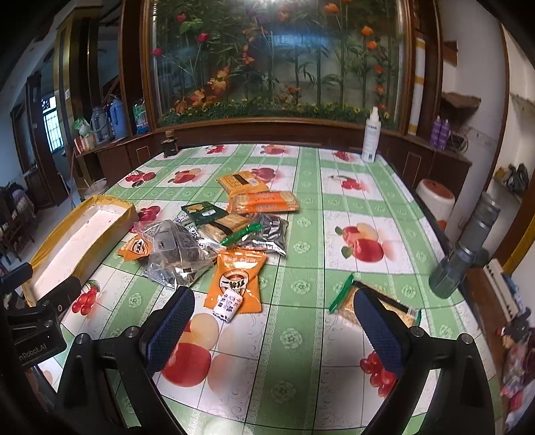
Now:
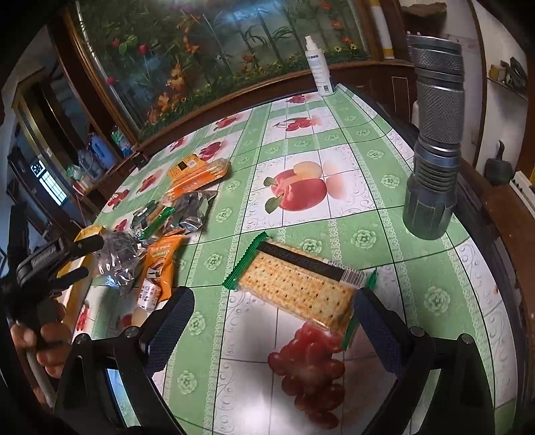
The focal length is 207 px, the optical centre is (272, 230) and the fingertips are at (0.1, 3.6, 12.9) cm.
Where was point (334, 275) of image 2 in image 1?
[403, 310]
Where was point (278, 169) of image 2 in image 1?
[344, 223]
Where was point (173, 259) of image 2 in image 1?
[257, 274]
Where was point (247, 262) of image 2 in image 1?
[348, 294]
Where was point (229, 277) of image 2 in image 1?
[332, 303]
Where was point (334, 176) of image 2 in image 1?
[387, 242]
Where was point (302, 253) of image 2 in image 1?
[384, 293]
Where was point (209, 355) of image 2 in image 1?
[308, 365]
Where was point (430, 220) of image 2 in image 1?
[448, 288]
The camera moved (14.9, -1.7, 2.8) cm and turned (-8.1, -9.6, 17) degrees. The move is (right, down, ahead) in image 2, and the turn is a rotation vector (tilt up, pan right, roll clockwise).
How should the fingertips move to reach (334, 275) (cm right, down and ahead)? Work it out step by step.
Same point in image 1: (403, 310)
Lens distortion: too large to triangulate
Estimated depth ≈ 13.4 cm
Right of the camera ≈ 4.2 cm
Down from the camera ≈ 3.1 cm
Offset = (right, down, depth) − fingertips = (4.2, 3.1, 13.4) − (0.1, 3.6, 12.9) = (4.1, -0.5, 0.5) cm
Between the fingers? maybe
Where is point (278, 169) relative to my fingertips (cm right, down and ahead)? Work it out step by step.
Same point in image 1: (344, 223)
Lens distortion: small
Without the rotation = (344, 223) rotated by (8.1, 9.6, -17) degrees = (377, 164)
Shift in x = 377 − 278 = 99 px
Pixels from centre = 377 − 272 = 105 px
Depth = (focal length × move right − pixels from centre × move ahead) ÷ shift = (207 × 14.9 − 105 × 2.8) ÷ 99 = (3084.3 − 294) ÷ 99 = 2790.3 ÷ 99 = 28.2 cm
Right of the camera ≈ 0.8 cm
Down from the camera ≈ -8.5 cm
Offset = (right, down, depth) − fingertips = (0.8, -8.5, 28.2) − (0.1, 3.6, 12.9) = (0.7, -12.1, 15.3) cm
Between the fingers? no
